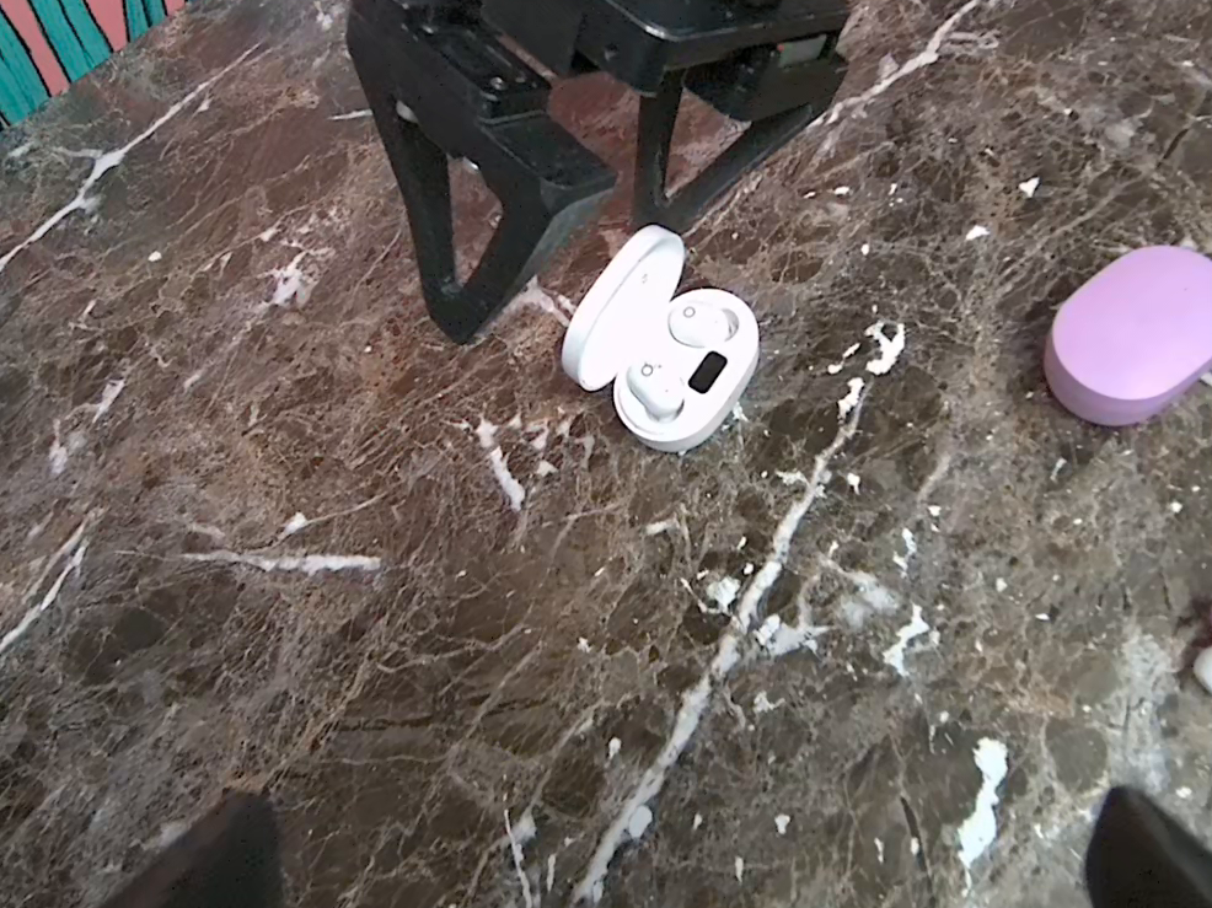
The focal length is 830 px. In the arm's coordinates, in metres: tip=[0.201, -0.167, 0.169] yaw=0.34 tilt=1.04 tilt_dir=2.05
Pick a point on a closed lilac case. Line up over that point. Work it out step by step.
Closed lilac case: at (1142, 333)
Going straight down, the gripper lands at: (794, 880)
Error right in the picture ≈ 0.119 m
Error up in the picture ≈ 0.133 m
Picture right, in the arm's axes = (cos(yaw), sin(yaw)) = (cos(0.34), sin(0.34)) = (0.943, 0.333)
Picture up, in the arm's axes = (-sin(yaw), cos(yaw)) = (-0.333, 0.943)
Move = error right × picture right + error up × picture up = 0.119 × (0.943, 0.333) + 0.133 × (-0.333, 0.943) = (0.068, 0.165) m
Goal = tip + move = (0.201, -0.167) + (0.068, 0.165) = (0.269, -0.002) m
Length of the move = √(0.068² + 0.165²) = 0.178 m
Already lined up (within 0.02 m)? 0.178 ≥ 0.02, so no
